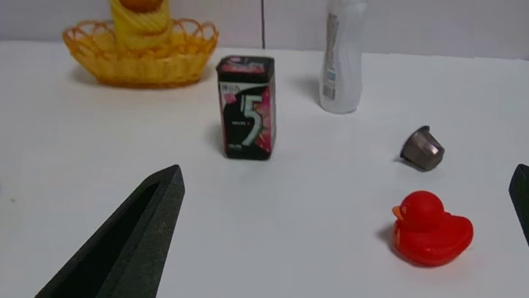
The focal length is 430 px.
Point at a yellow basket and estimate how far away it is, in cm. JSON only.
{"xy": [168, 66], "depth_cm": 47.9}
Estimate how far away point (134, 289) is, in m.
0.087
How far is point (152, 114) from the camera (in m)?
0.453
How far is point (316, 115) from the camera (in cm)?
46.5
